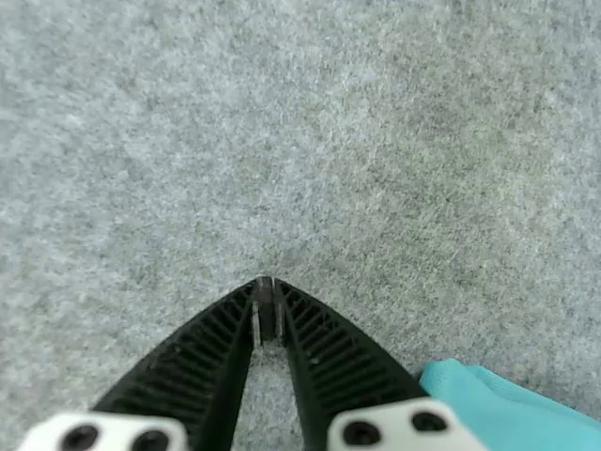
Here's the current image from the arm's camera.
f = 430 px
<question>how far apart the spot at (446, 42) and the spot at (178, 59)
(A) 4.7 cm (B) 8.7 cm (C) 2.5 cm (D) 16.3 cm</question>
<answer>B</answer>
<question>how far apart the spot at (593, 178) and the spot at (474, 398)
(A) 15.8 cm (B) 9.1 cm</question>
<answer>B</answer>
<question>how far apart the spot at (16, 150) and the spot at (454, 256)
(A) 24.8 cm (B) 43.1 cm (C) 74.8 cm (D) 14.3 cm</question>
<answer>D</answer>
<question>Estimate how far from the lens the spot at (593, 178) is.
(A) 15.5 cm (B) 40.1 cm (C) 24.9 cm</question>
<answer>A</answer>
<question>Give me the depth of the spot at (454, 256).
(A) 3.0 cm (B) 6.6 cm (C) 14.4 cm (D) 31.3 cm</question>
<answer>C</answer>
